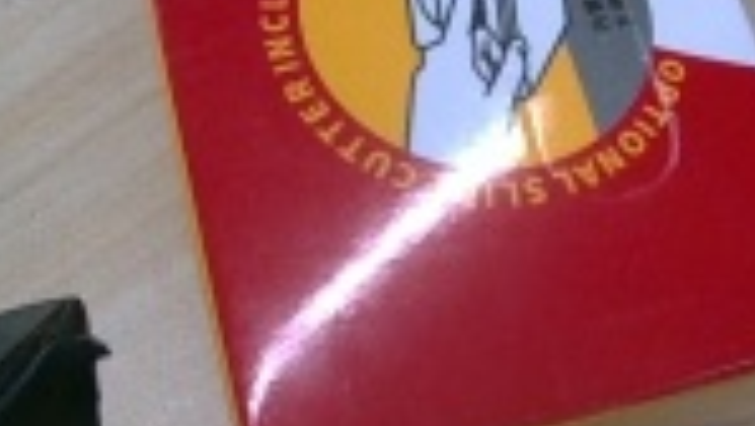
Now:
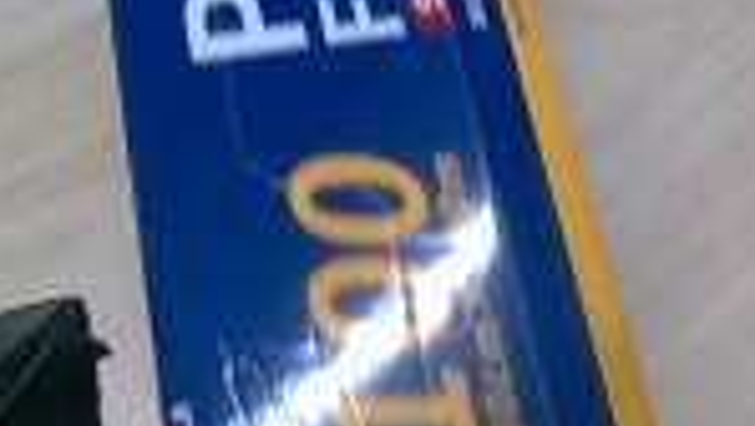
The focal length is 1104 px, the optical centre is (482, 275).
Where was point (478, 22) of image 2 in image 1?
out of view
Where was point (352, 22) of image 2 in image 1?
out of view
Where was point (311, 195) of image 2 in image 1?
out of view
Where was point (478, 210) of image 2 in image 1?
out of view
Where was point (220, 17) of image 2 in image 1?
out of view
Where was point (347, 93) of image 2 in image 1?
out of view
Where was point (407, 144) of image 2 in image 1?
out of view
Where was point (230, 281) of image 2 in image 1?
out of view
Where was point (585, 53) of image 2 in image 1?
out of view
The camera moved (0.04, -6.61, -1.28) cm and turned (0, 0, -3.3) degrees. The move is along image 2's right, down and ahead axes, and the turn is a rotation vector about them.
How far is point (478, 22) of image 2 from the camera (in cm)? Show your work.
Same point in image 1: out of view, so can't triangulate
Depth by eye ≈ 13.8 cm
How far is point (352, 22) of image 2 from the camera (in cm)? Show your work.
Same point in image 1: out of view, so can't triangulate
Depth by eye ≈ 13.5 cm
